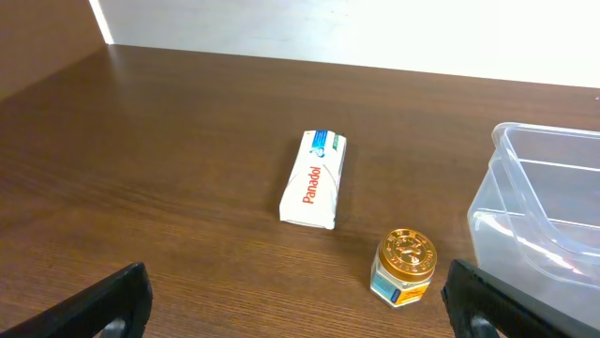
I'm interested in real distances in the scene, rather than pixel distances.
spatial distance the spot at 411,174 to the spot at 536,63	37 centimetres.
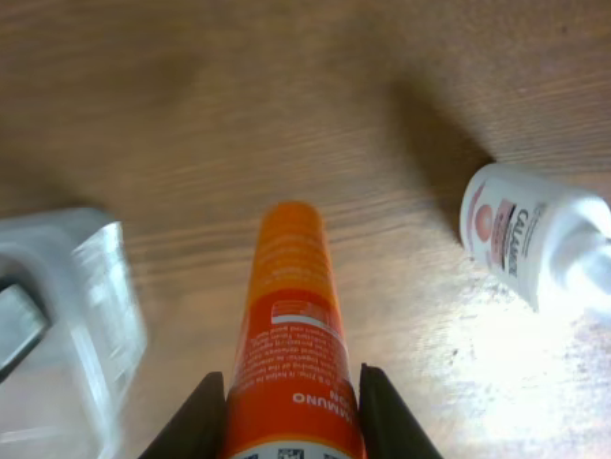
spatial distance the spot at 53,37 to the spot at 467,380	36 centimetres.
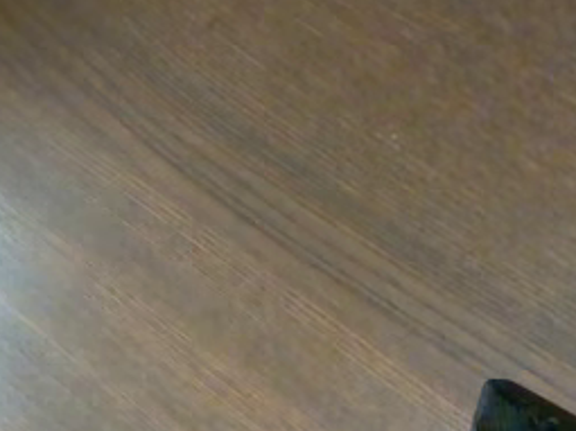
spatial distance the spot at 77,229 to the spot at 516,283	19 centimetres.
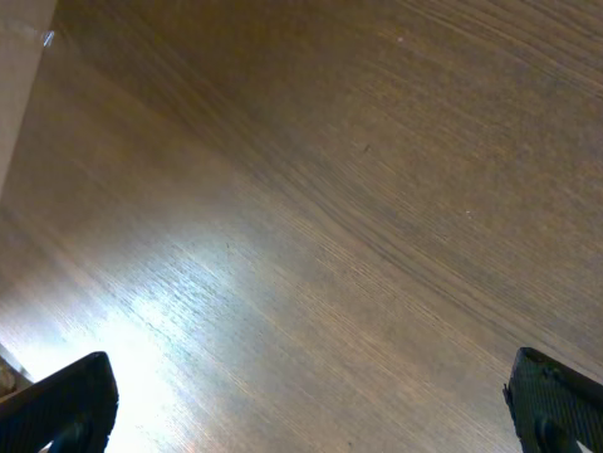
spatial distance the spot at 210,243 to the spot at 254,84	15 centimetres.
